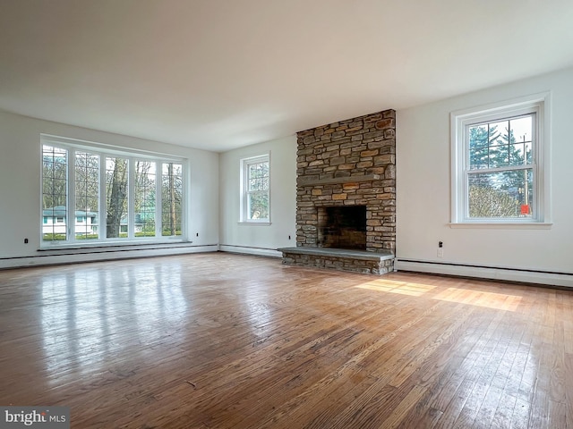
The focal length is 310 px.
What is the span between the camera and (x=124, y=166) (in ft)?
22.9

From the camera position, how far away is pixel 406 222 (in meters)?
5.00

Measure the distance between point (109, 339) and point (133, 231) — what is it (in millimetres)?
5372

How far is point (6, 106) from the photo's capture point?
4938mm

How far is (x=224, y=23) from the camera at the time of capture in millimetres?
2791

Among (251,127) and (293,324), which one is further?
(251,127)

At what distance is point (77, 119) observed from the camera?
5555mm

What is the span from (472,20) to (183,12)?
2.50m

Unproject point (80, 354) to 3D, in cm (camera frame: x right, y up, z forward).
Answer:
(-128, -87, 194)

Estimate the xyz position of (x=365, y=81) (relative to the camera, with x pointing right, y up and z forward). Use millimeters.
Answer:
(1010, 1695, 3986)

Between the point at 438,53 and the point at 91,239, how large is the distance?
682 centimetres

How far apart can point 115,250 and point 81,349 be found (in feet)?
16.9

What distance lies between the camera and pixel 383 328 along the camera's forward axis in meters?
2.41

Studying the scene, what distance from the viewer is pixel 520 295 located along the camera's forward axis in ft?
11.3

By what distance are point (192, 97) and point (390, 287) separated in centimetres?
379

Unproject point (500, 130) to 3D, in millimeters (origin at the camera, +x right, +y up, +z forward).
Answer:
(2916, 1143, 4270)

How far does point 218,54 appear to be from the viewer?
331 cm

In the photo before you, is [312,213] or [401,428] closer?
[401,428]

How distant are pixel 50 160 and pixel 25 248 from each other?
1694 mm

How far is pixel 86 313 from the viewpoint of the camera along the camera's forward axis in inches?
110

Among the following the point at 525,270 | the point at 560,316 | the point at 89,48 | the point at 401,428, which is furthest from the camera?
the point at 525,270

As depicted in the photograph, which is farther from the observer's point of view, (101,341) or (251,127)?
(251,127)

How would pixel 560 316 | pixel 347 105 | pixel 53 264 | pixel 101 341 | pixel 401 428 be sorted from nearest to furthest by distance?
pixel 401 428, pixel 101 341, pixel 560 316, pixel 347 105, pixel 53 264
